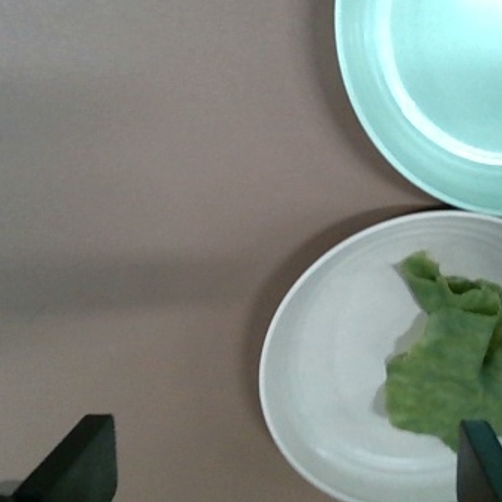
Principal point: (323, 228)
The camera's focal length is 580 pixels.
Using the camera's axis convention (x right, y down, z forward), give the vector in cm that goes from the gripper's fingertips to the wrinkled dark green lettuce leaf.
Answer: [10.5, 1.6, 17.2]
